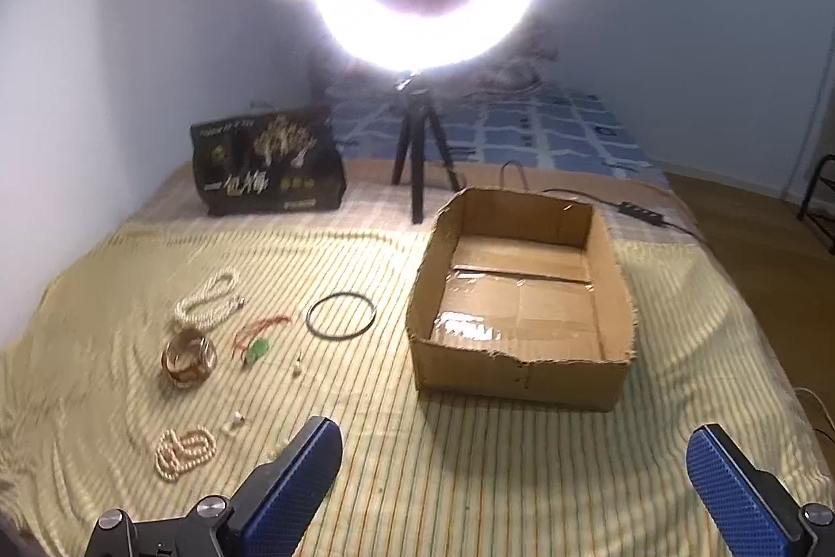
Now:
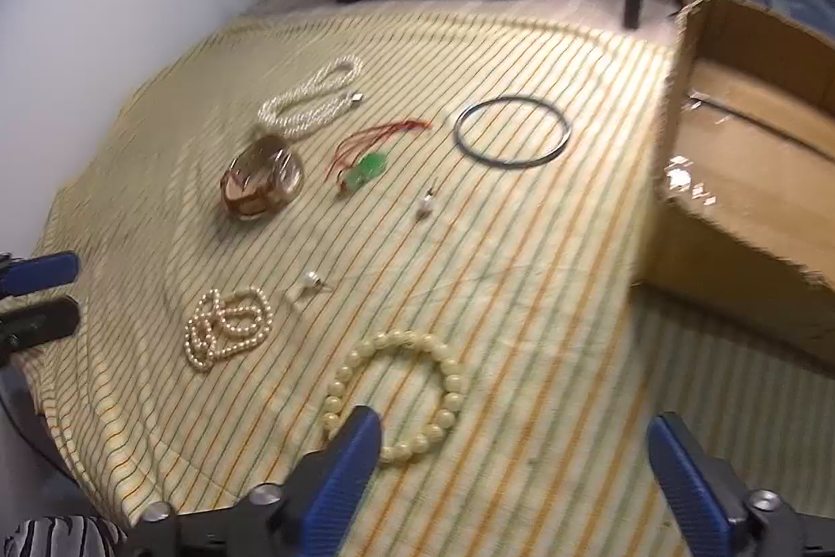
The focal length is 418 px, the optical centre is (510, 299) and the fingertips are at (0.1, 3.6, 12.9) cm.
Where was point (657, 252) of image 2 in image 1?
[419, 367]
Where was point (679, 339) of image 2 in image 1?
[451, 413]
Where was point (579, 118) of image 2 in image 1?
[381, 300]
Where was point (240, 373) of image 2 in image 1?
[201, 477]
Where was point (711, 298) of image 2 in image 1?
[458, 384]
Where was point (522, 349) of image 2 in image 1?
[364, 435]
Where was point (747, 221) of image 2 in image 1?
[488, 339]
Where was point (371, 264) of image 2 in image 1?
[271, 404]
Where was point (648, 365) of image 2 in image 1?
[434, 429]
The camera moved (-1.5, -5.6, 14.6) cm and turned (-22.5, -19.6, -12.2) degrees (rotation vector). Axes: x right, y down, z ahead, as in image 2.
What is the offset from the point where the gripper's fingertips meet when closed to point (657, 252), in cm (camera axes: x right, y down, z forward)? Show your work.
Match in image 1: (419, 367)
Lens distortion: too large to triangulate
Estimated depth ≈ 15.1 cm
Right of the camera ≈ 5.6 cm
Down from the camera ≈ -1.8 cm
From the fingertips = (right, down, depth) - fingertips = (5.6, -1.8, 15.1) - (0.1, 3.6, 12.9) = (5.5, -5.4, 2.2) cm
Between the fingers? no
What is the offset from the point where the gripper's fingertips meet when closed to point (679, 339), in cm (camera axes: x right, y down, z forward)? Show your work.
Match in image 1: (451, 413)
Lens distortion: small
Without the rotation = (451, 413) rotated by (22.5, 19.6, 12.2) degrees = (591, 246)
Disparity in y = 246 - 339 = -93 px
Pixels from centre = 246 - 299 = -53 px
Depth = (focal length · move down - pixels from centre · move ahead) / disparity = (418 · (-5.6) - (-53) · 14.6) / (-93) = (-2340.8 - (-773.8)) / (-93) = -1567 / (-93) = 16.8 cm
Right of the camera ≈ 7.3 cm
Down from the camera ≈ 1.7 cm
From the fingertips = (right, down, depth) - fingertips = (7.3, 1.7, 16.8) - (0.1, 3.6, 12.9) = (7.2, -1.9, 3.9) cm
Between the fingers? no
